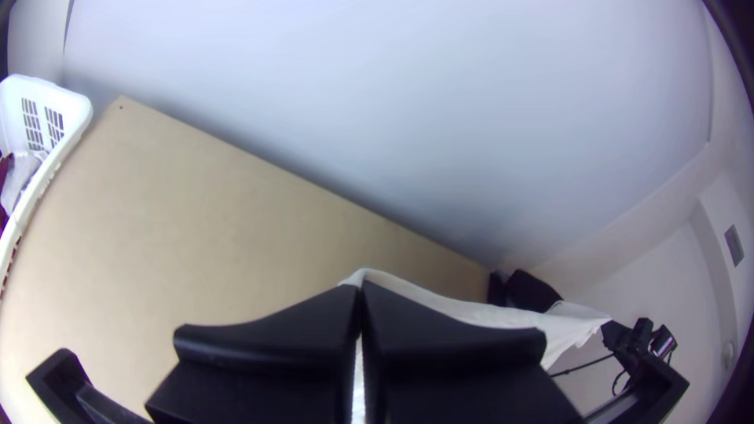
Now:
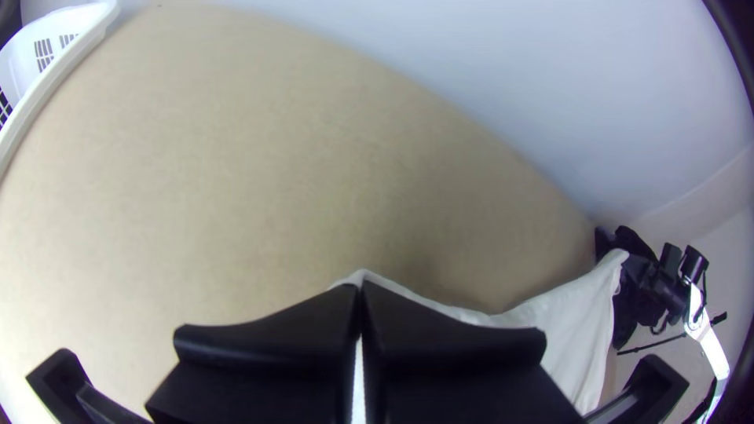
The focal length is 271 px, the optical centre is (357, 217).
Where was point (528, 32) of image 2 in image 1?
[405, 121]
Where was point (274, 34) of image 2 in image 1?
[198, 147]
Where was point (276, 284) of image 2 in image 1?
[194, 318]
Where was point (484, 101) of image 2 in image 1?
[371, 178]
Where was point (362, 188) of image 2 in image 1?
[244, 266]
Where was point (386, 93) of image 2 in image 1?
[271, 193]
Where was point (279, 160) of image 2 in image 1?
[196, 249]
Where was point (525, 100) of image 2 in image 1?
[407, 175]
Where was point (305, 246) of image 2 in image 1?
[209, 299]
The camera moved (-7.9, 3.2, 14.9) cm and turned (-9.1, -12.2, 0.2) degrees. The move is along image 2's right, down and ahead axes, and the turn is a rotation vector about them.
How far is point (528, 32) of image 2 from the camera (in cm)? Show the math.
In image 1: (405, 121)
Lens distortion: too large to triangulate
Depth by eye ≈ 30.0 cm
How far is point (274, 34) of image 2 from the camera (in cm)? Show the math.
In image 1: (198, 147)
Lens distortion: too large to triangulate
Depth by eye ≈ 24.2 cm
